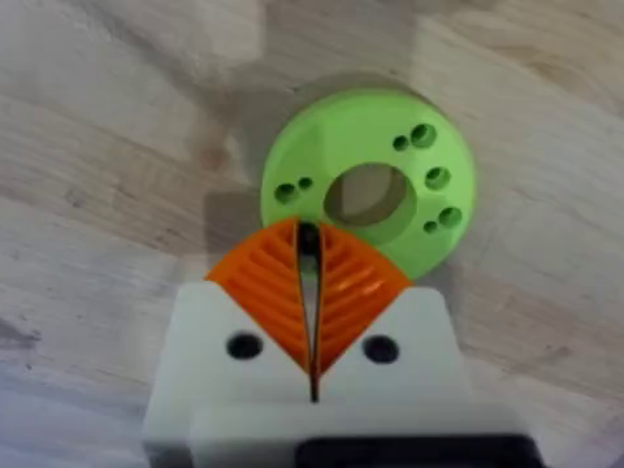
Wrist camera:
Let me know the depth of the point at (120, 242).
21.8 centimetres
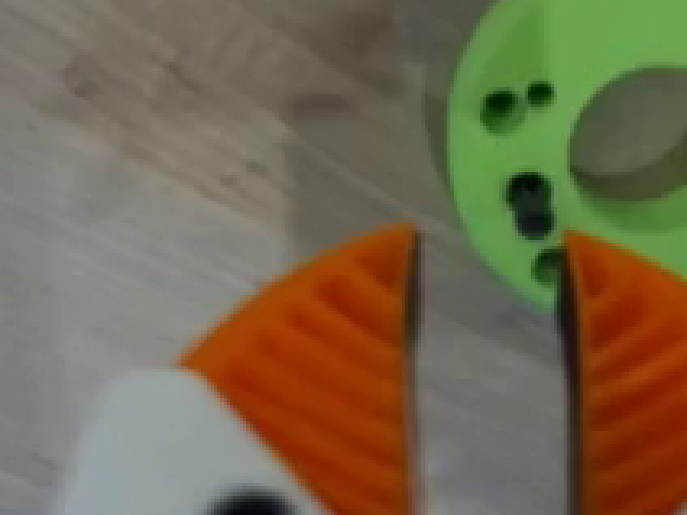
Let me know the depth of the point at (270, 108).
26.8 centimetres
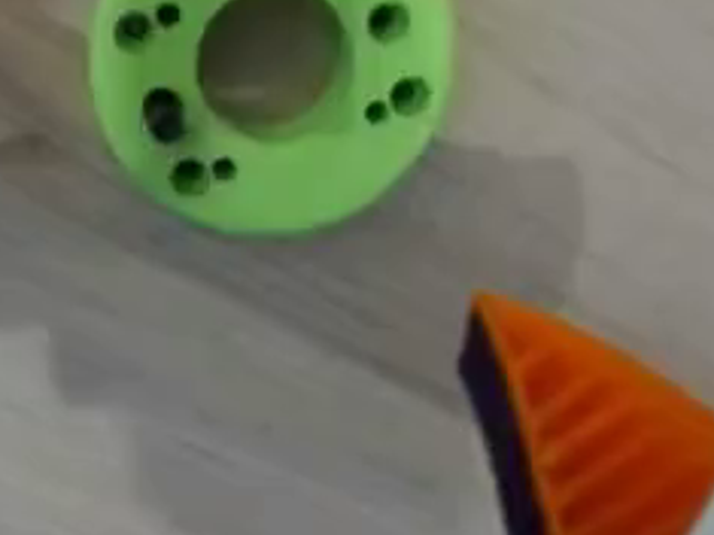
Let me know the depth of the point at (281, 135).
28.6 centimetres
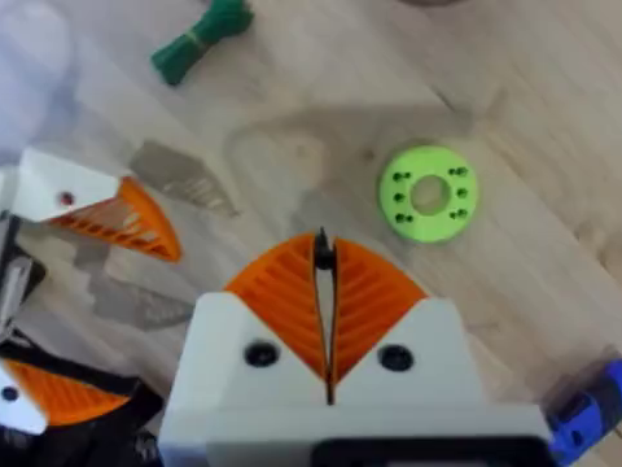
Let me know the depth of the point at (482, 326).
49.2 centimetres
